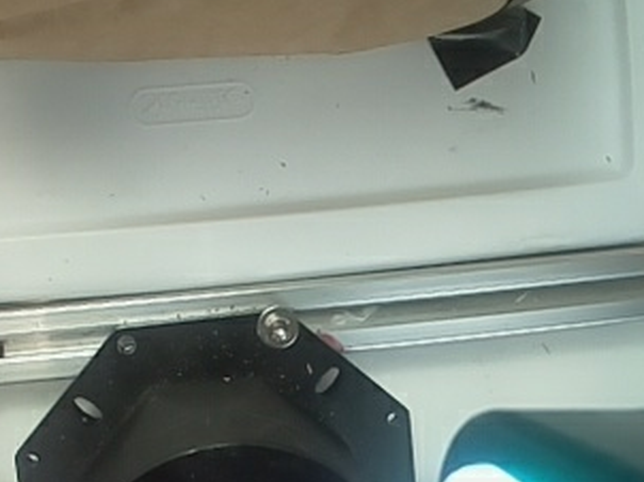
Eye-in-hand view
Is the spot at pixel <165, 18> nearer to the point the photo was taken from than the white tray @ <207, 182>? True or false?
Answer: true
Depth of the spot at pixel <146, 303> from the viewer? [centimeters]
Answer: 28.9 cm
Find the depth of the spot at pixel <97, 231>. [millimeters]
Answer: 284 mm
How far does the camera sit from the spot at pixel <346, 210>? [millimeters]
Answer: 305 mm
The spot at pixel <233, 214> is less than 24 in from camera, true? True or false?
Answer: true
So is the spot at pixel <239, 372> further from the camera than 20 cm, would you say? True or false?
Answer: true
